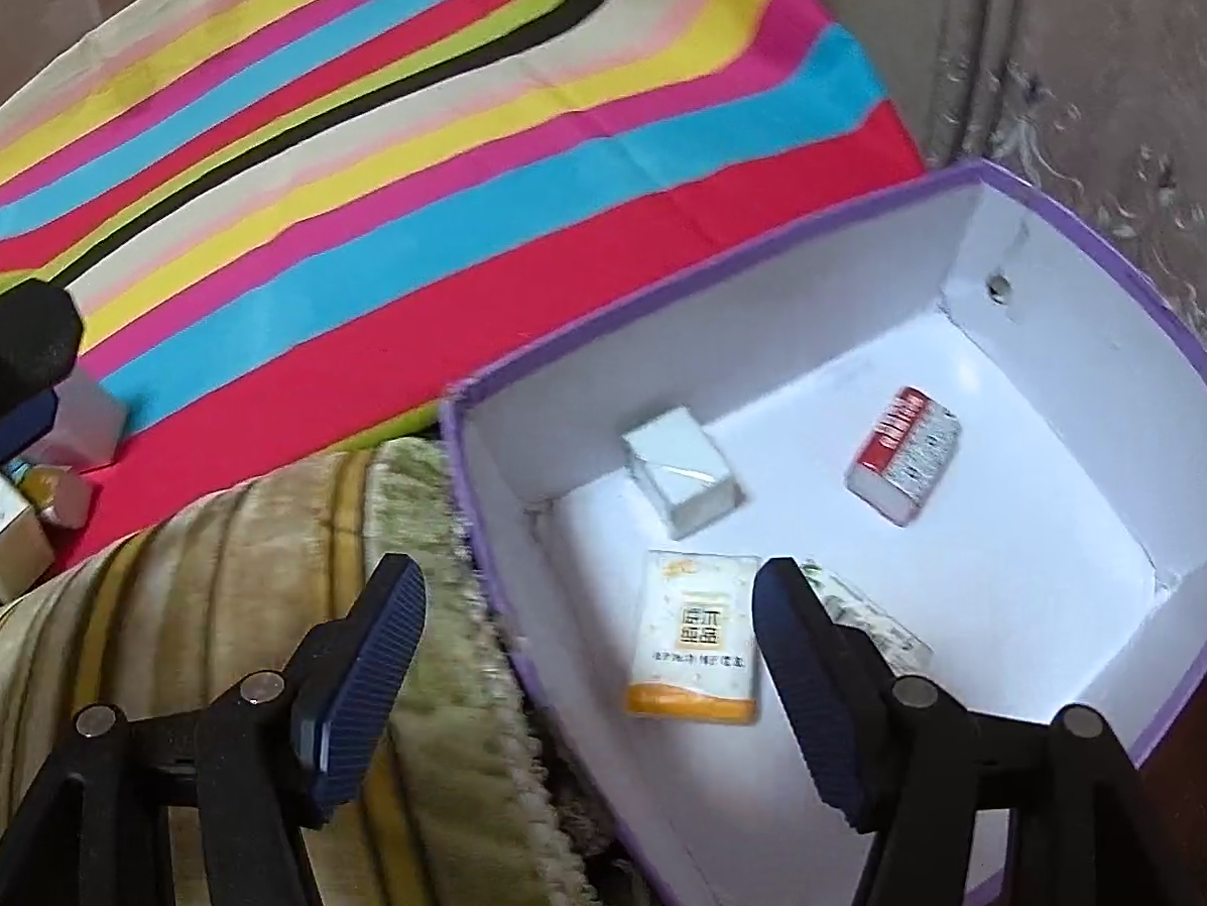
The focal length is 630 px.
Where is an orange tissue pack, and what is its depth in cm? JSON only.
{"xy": [693, 638], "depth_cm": 24.6}
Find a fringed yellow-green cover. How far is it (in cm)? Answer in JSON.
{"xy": [274, 572], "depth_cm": 15.6}
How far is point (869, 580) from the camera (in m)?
0.27
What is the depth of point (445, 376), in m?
0.25
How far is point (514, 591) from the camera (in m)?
0.20
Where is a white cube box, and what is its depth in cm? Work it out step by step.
Location: (683, 471)
Edges: (650, 419), (711, 522)
Span in the image = sqrt((711 - 650)**2 + (522 - 419)**2) = 120 px
Real span ~ 5.8 cm
Depth = focal length * real span / span in the image = 630 * 5.8 / 120 = 30.4 cm
